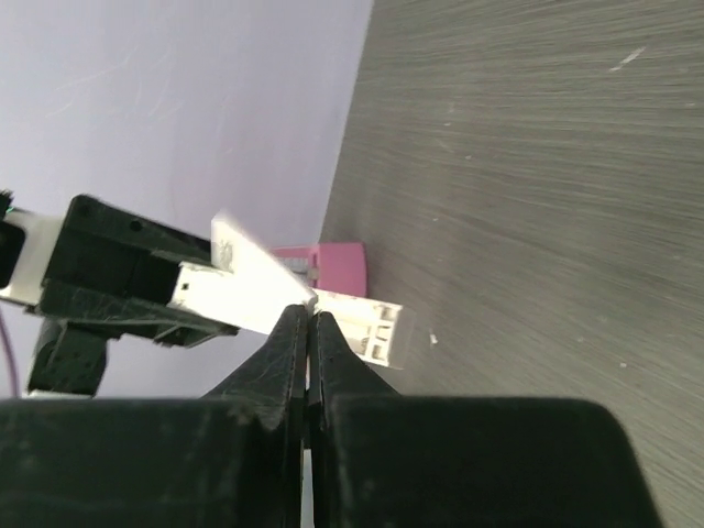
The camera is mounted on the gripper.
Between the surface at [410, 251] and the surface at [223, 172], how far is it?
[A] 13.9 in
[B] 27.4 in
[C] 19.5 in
[A]
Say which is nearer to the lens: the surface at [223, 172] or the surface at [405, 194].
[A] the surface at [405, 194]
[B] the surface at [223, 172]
[A]
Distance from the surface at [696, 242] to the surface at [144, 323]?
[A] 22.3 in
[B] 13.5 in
[B]
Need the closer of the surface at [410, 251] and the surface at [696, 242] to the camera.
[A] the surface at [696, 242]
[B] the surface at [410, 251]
[A]
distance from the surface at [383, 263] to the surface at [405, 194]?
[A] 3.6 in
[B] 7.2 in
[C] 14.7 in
[A]
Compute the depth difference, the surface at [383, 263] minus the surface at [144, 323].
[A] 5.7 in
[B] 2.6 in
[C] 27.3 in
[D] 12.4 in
[D]
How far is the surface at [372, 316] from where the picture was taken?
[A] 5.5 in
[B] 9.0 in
[B]
